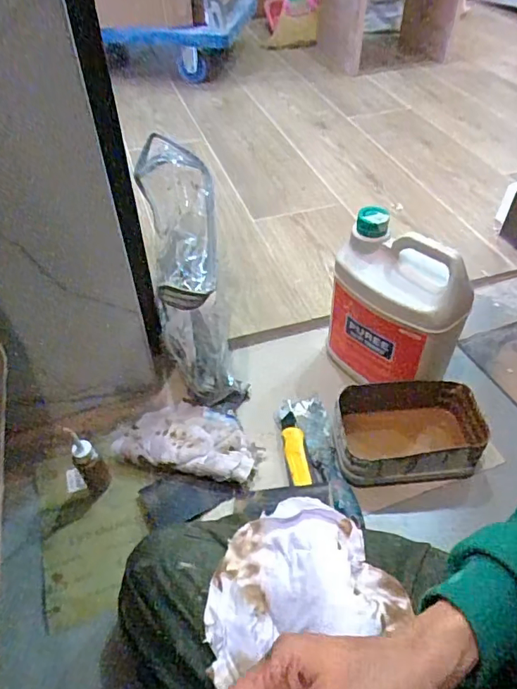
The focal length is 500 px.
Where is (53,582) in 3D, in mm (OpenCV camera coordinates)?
(-235, 274, 571)

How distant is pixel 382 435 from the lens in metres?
0.697

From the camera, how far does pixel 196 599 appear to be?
1.406 feet

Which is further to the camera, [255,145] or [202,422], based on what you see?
[255,145]

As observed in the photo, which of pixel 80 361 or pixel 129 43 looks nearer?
pixel 80 361

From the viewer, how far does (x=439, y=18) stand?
7.576ft

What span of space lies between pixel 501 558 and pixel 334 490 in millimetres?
281

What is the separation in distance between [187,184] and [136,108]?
3.029ft

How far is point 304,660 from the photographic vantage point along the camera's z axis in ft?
0.973

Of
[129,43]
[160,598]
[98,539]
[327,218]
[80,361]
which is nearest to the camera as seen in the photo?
[160,598]

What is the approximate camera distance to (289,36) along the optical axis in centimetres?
229.5

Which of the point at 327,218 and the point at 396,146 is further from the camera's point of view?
the point at 396,146

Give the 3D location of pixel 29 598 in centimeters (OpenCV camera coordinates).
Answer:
(-25.5, 28.2, 55.3)

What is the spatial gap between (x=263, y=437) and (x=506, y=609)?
404mm

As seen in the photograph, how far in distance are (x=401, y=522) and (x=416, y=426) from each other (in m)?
0.143

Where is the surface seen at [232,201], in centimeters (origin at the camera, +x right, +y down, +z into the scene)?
(-5.8, -31.5, 109.7)

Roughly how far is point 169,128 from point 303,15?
142.5cm

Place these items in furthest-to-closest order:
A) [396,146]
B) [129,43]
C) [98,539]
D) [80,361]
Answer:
[129,43], [396,146], [80,361], [98,539]

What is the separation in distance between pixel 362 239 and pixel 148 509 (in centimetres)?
44.0

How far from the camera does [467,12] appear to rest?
2.232 m

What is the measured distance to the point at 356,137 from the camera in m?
1.330

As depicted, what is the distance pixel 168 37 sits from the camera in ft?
4.995

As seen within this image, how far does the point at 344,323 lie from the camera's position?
716mm
